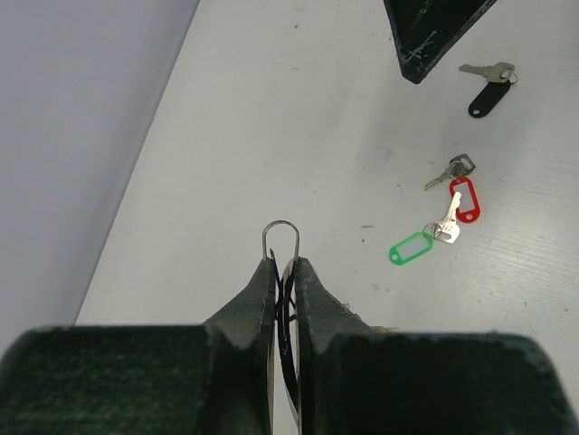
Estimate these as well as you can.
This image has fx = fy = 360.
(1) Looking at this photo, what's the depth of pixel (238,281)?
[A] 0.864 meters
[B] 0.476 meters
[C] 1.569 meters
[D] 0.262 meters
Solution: B
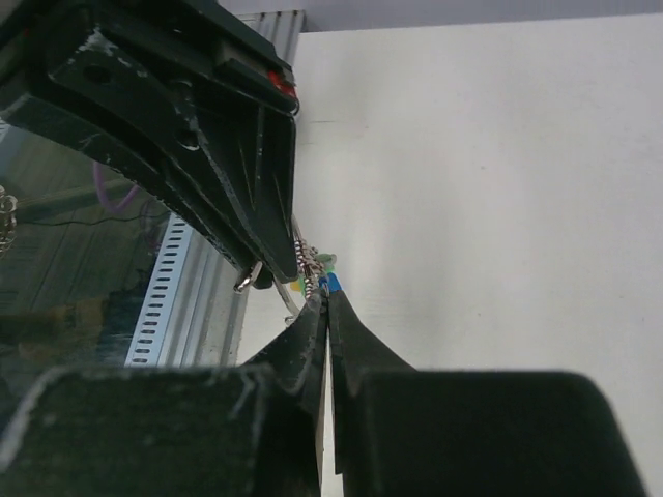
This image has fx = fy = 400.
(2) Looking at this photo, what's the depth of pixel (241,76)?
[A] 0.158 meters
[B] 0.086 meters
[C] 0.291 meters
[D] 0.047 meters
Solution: A
